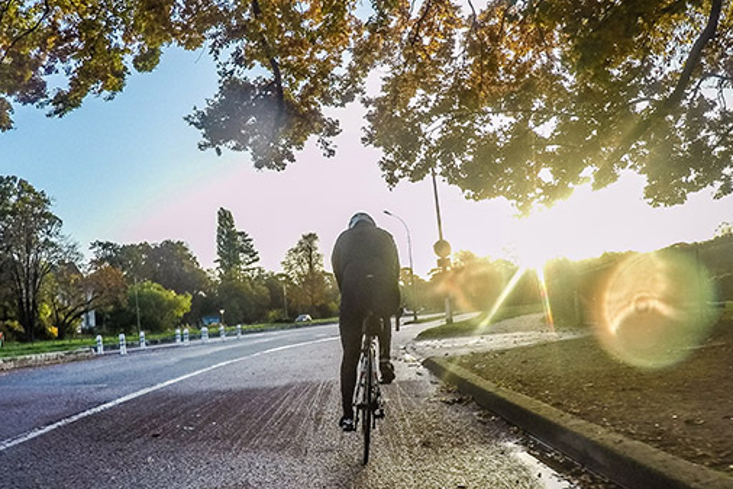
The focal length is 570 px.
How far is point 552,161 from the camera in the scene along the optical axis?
45.0ft

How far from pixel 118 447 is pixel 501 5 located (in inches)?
407

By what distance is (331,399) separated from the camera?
774 cm

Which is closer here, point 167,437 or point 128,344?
point 167,437

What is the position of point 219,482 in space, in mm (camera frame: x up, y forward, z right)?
(-1623, 3742, -1008)

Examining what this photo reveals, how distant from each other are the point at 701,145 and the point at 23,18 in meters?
14.7

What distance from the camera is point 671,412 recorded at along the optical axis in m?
4.87

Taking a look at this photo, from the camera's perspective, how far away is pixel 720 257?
41.6 feet

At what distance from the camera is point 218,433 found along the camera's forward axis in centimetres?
549

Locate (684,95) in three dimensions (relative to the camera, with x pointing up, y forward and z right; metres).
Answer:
(2.83, 11.84, 5.99)

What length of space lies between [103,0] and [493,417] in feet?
31.3

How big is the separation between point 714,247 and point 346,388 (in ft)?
34.5

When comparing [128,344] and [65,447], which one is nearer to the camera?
[65,447]

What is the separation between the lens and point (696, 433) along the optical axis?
13.6ft

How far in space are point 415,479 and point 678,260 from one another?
467 inches

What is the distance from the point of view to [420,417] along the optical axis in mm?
6350

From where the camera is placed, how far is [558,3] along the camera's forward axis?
676 centimetres

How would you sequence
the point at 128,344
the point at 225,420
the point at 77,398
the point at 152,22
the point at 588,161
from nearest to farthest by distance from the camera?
the point at 225,420 < the point at 77,398 < the point at 152,22 < the point at 588,161 < the point at 128,344

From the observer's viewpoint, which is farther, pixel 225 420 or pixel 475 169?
pixel 475 169

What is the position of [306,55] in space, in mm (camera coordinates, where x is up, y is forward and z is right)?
(3521, 10794, -1171)

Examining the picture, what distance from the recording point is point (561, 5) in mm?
6734

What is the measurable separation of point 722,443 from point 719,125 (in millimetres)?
12418

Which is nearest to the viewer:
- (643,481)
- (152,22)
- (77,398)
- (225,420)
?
(643,481)
